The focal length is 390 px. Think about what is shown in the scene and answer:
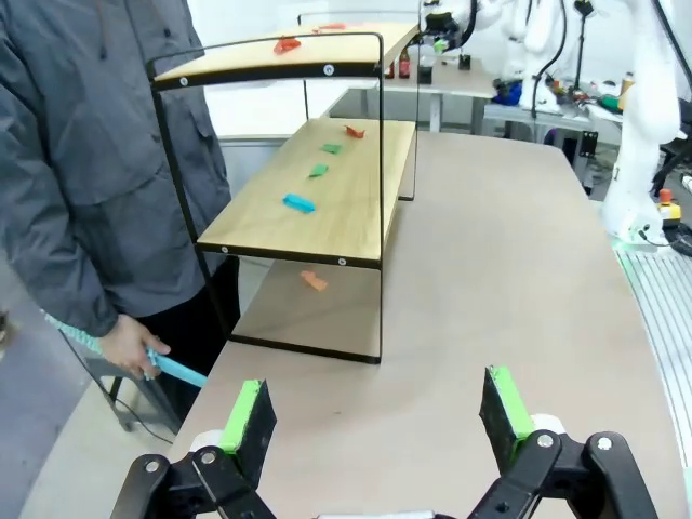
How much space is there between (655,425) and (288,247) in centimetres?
48.9

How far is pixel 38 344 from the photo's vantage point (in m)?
1.499

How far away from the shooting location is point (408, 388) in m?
0.435

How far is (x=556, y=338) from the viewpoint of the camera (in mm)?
475

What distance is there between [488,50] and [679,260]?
268.6 cm

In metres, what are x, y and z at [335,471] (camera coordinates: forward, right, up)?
(0.359, -0.015, -0.207)

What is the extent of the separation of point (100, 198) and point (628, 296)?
2.697 ft

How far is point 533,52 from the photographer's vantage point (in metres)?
1.607

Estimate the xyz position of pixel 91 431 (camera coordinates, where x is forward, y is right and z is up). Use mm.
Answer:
(1194, -1006, -643)

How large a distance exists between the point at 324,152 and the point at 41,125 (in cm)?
41.9

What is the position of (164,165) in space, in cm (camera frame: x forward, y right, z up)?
(55.5, -29.1, 15.7)

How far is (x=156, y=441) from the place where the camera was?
120.1cm

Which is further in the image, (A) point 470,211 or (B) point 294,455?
(A) point 470,211

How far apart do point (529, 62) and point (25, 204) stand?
2.074 metres

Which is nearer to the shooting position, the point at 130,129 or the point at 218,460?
the point at 218,460

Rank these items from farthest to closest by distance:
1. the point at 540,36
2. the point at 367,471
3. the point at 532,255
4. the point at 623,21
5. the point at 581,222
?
the point at 623,21
the point at 540,36
the point at 581,222
the point at 532,255
the point at 367,471

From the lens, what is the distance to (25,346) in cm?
148.0

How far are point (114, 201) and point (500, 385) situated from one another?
563 millimetres

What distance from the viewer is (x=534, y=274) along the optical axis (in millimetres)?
577

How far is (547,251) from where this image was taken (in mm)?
621

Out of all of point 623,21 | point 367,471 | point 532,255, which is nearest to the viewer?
point 367,471

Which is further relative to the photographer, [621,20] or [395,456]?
[621,20]

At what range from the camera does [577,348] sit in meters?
0.458
